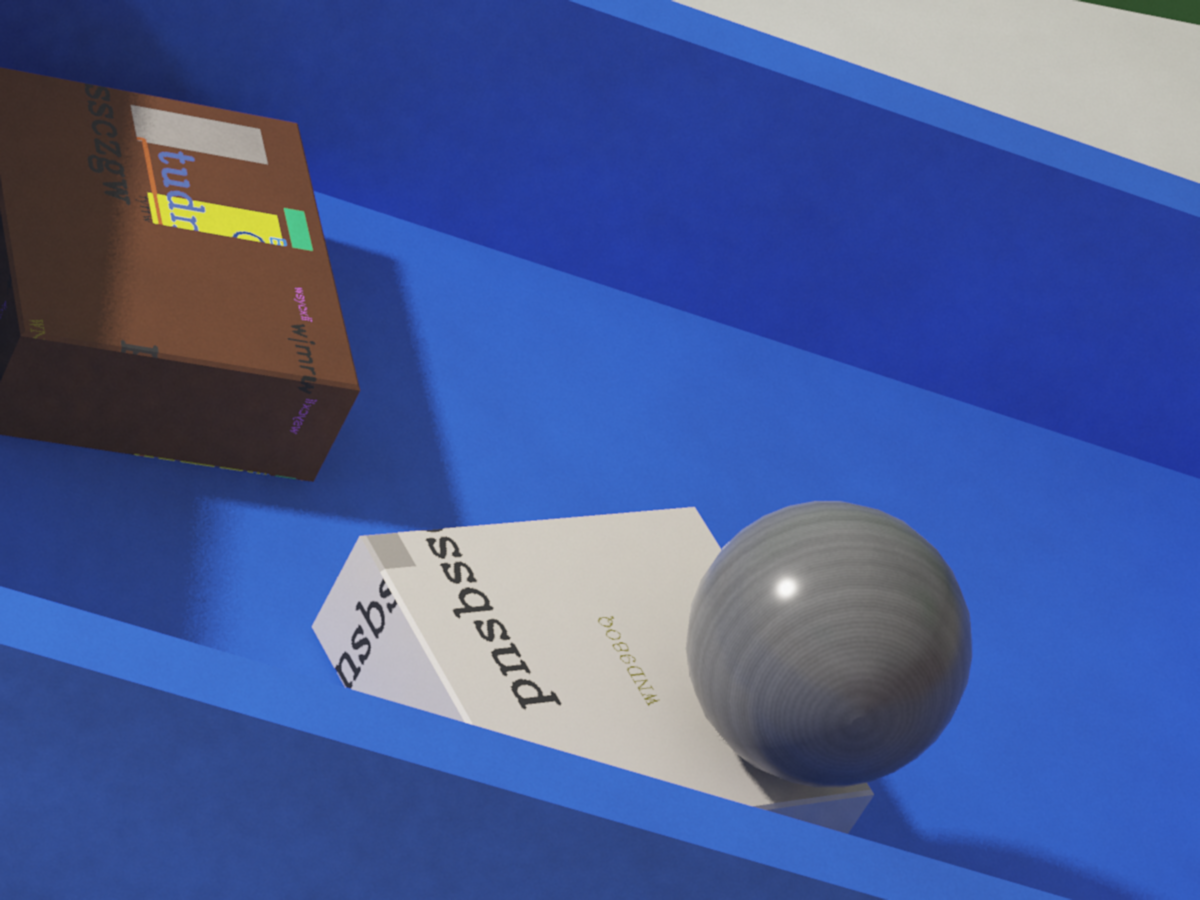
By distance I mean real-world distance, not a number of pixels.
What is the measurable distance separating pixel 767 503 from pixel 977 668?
6.0 centimetres

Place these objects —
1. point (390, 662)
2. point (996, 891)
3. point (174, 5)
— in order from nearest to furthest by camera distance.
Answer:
1. point (996, 891)
2. point (390, 662)
3. point (174, 5)

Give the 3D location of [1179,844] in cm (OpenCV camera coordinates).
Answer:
(12.7, 8.7, 93.4)

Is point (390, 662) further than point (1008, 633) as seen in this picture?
No

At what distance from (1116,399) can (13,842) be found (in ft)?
1.166

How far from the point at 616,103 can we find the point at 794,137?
42 mm

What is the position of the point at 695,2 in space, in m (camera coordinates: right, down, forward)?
(0.025, -0.116, 1.103)

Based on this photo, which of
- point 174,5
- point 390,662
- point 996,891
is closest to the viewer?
point 996,891

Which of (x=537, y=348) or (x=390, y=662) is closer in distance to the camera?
(x=390, y=662)

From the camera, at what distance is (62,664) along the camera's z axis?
2.400ft

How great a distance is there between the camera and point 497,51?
0.950 meters

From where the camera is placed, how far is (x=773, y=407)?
0.988m

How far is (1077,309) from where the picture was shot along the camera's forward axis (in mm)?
1001

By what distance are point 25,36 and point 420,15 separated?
0.088 m

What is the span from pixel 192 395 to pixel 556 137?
13.1 centimetres

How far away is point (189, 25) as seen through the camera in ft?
3.098

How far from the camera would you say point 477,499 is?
92.1 cm

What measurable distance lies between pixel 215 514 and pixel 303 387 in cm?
3.2

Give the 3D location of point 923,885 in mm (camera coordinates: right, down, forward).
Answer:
(59, 80, 780)

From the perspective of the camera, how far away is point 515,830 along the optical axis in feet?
2.493

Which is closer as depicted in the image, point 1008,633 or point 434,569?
point 434,569

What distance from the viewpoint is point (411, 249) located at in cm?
97.5

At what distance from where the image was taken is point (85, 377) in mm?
866
